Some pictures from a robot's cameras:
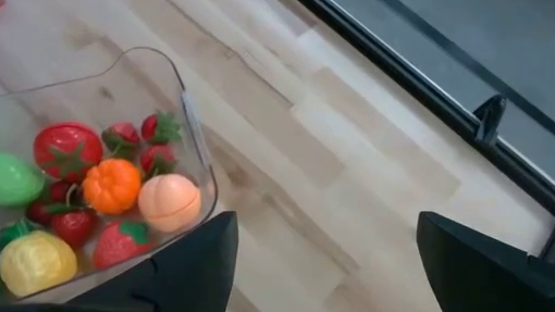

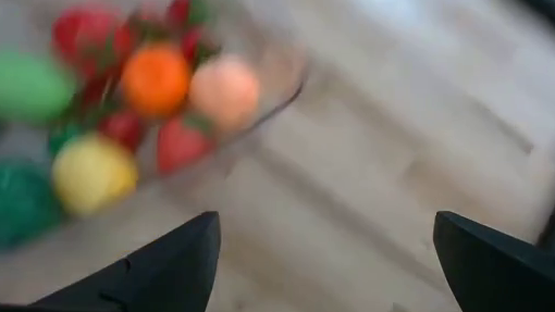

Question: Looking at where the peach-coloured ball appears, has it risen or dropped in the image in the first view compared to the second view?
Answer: dropped

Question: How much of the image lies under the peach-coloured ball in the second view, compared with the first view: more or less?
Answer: more

